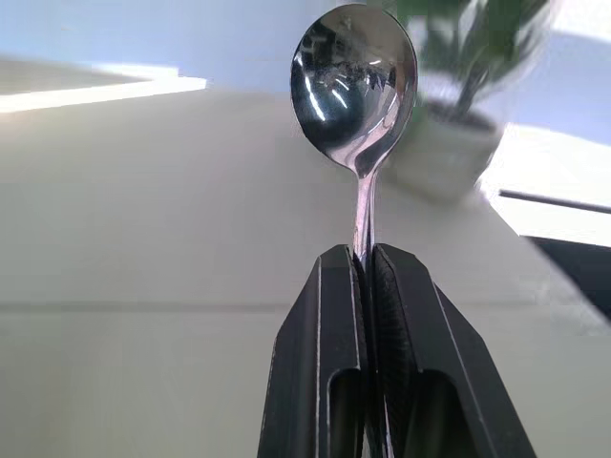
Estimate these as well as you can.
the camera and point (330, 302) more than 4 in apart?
No
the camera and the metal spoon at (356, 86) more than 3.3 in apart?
Yes
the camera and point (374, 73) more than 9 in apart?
No
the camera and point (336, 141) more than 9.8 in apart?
No
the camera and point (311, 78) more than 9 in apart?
No
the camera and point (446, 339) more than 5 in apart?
No
